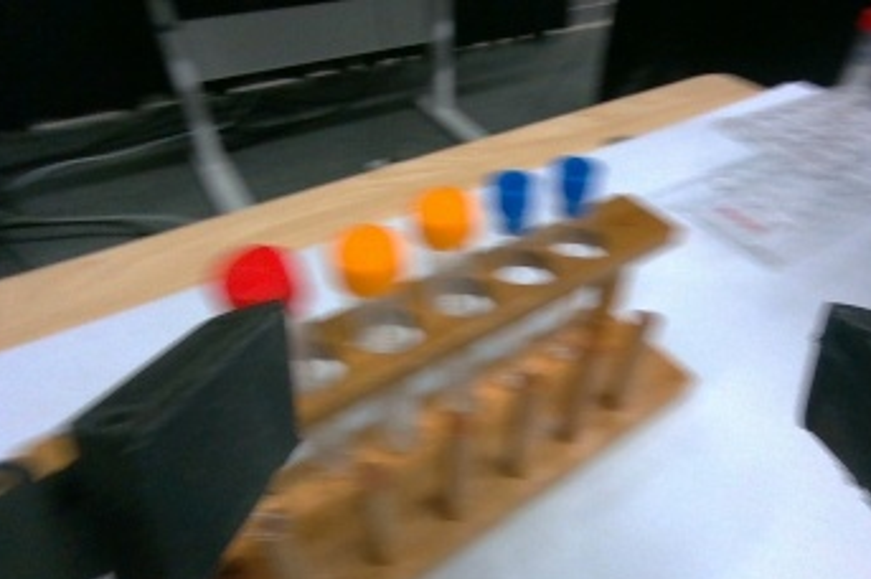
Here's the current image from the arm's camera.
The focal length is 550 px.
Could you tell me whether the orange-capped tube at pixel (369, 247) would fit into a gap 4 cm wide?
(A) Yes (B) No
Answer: A
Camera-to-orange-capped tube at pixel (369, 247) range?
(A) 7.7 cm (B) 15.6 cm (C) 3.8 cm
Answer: B
